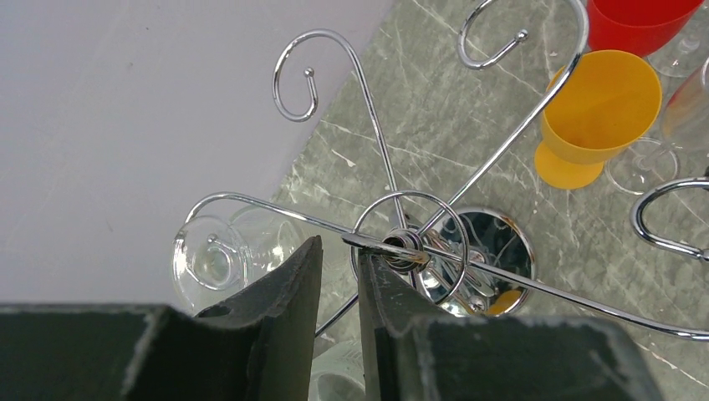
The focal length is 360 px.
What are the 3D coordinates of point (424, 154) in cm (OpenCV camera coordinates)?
(9.9, -6.7, 50.7)

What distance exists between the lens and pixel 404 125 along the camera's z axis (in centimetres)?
52.7

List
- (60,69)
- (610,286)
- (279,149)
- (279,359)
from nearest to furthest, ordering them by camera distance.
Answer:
(279,359) < (60,69) < (610,286) < (279,149)

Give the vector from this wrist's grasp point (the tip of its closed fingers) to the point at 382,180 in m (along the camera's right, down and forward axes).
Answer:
(0.048, -0.050, 0.376)

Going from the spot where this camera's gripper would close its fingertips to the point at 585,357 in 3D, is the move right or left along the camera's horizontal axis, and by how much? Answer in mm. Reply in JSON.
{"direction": "right", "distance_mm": 26}

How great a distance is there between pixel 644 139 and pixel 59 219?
647 millimetres

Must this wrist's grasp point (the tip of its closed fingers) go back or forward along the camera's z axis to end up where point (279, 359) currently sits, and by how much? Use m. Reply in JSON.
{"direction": "back", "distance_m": 0.079}

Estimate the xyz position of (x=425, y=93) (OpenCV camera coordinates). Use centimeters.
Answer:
(10.4, -15.8, 52.3)

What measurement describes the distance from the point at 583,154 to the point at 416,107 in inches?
10.49

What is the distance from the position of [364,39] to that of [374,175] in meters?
0.222

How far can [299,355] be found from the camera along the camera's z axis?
94 mm

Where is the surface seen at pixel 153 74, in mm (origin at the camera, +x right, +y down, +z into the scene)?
(-204, -131, 365)

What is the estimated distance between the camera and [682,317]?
369 millimetres

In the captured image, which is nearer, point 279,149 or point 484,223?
point 484,223

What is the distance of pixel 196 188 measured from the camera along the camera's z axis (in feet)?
1.576

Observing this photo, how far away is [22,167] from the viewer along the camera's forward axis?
0.325 meters

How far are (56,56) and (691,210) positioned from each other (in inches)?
24.79

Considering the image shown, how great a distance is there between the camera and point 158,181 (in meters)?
0.434

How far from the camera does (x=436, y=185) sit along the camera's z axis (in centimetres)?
49.3

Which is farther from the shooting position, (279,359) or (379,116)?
(379,116)

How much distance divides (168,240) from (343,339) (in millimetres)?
278

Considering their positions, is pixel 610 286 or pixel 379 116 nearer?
pixel 610 286

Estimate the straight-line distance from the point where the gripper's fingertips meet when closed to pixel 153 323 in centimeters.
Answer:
11.7

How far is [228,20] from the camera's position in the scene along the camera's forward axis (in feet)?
1.287

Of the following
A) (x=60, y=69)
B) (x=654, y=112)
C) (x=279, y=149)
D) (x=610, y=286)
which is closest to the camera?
(x=654, y=112)

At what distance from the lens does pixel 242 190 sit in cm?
54.6

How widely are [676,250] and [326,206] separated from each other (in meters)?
0.423
